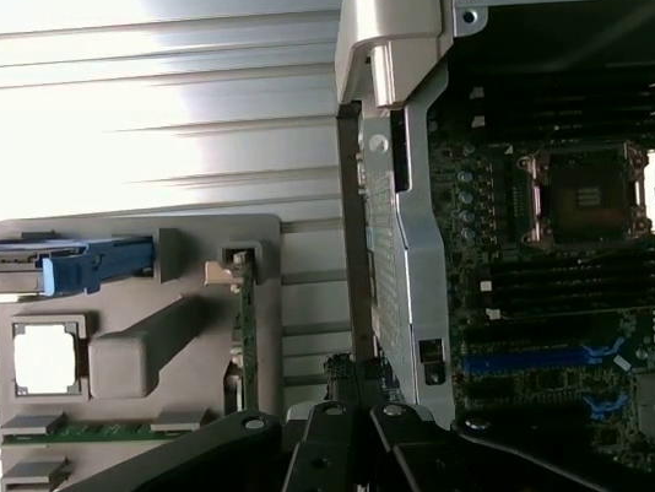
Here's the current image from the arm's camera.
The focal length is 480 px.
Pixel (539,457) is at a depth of 9 cm.
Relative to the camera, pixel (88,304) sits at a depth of 37 cm.
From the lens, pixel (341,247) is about 37 cm away.
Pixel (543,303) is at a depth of 36 cm.
